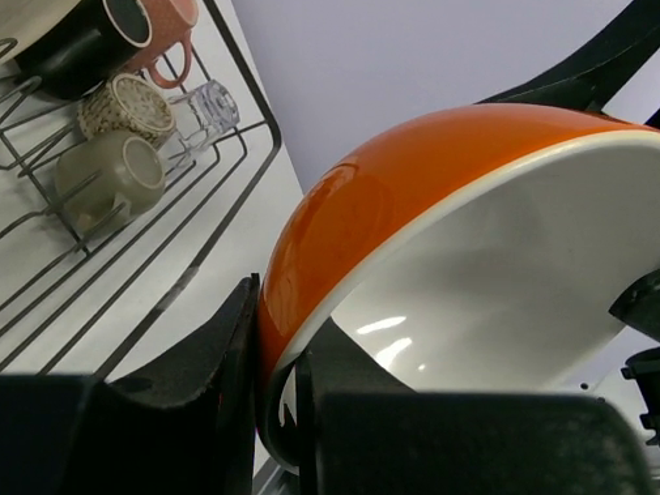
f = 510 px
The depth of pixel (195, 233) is 520 mm.
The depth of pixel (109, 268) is 394 mm.
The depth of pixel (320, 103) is 827 mm.
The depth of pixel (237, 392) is 92 mm.
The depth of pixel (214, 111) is 447 mm.
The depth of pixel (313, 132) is 839 mm.
